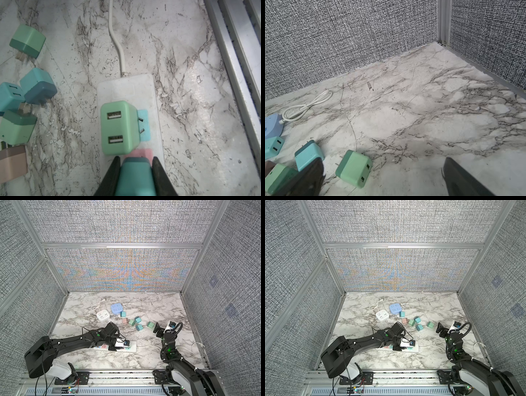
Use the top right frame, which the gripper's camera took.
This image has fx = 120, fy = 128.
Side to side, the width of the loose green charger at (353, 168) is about 51 mm.
